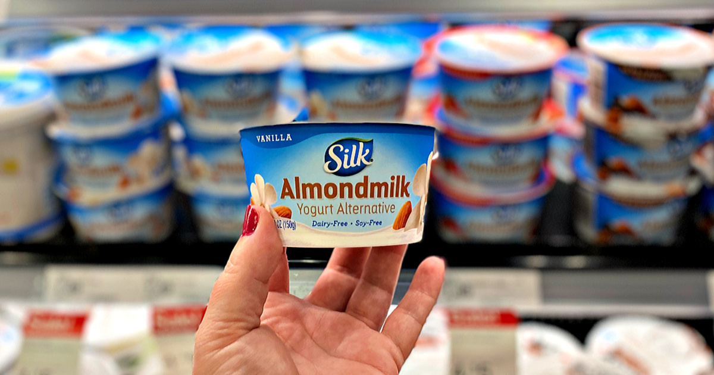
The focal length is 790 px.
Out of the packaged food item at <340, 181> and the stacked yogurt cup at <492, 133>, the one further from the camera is the stacked yogurt cup.
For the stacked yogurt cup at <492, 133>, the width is 3.2 inches.
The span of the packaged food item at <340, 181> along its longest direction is 3.4 inches.
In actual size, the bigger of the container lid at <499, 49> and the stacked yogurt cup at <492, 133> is the stacked yogurt cup.
